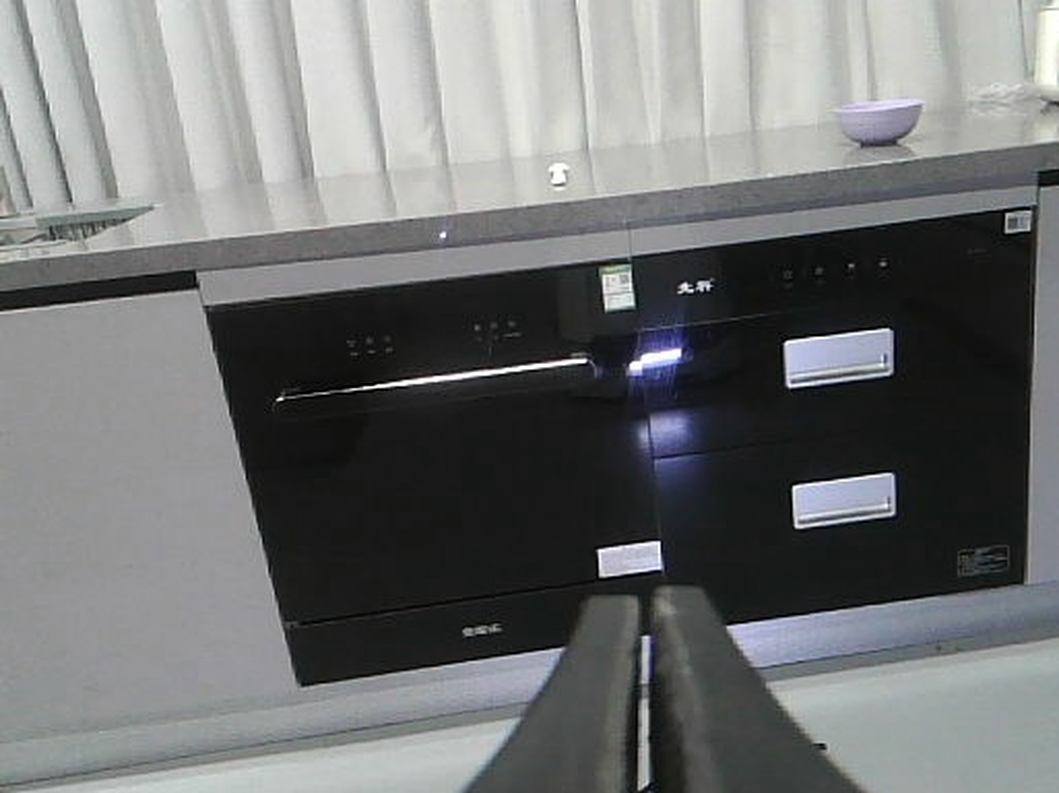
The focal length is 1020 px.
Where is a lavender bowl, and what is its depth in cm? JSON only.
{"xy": [888, 120], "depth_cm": 153.5}
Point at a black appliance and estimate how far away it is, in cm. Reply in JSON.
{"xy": [777, 424], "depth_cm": 154.7}
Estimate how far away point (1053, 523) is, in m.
1.66
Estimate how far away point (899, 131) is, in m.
1.55
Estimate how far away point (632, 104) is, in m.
1.98
